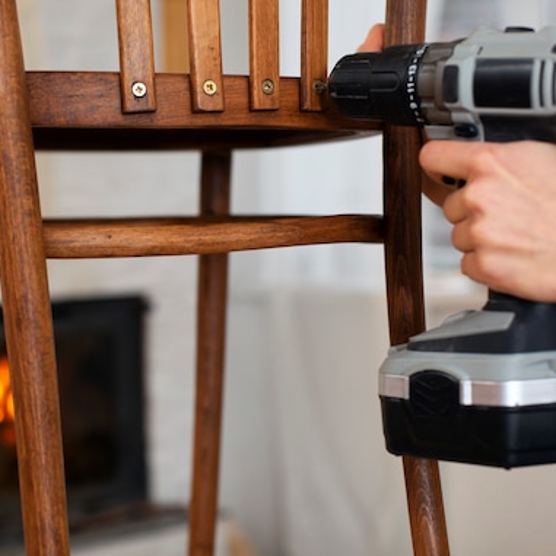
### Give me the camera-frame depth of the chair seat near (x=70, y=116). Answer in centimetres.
96.8

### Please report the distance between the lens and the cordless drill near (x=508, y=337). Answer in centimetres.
93.4

